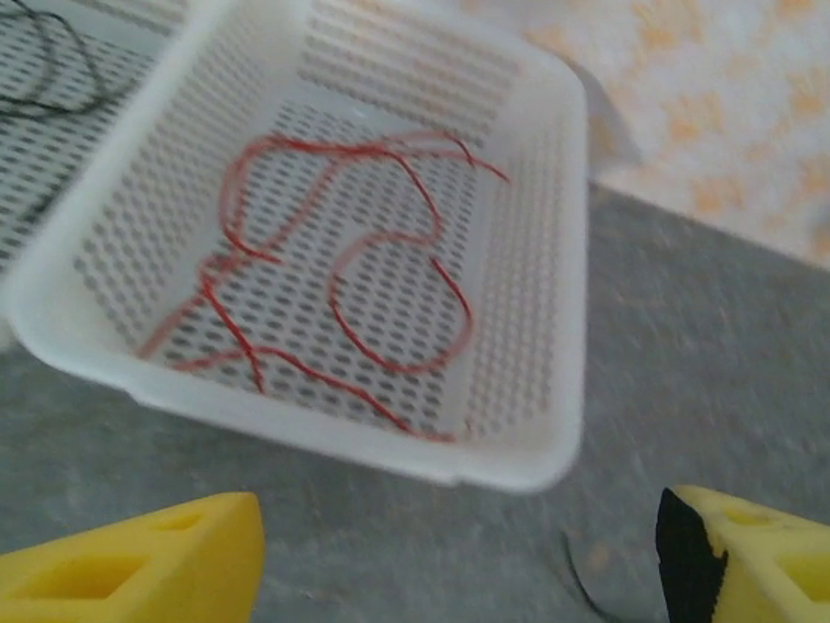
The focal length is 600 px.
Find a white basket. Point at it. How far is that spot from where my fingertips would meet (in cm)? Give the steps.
Where the fingertips would meet: at (456, 519), depth ≈ 9.4 cm
White basket: at (307, 47), depth ≈ 46.8 cm
Forward = object depth − fingertip depth = 46.8 − 9.4 = 37.4 cm
Right of the fingertips ≈ -11.3 cm
Down from the fingertips ≈ -23.4 cm
Total distance = √(forward² + right² + down²) = √(37.4² + (-11.3)² + (-23.4)²) = 45.5 cm
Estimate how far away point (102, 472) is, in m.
0.31
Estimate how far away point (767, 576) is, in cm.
6.4
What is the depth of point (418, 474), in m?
0.26
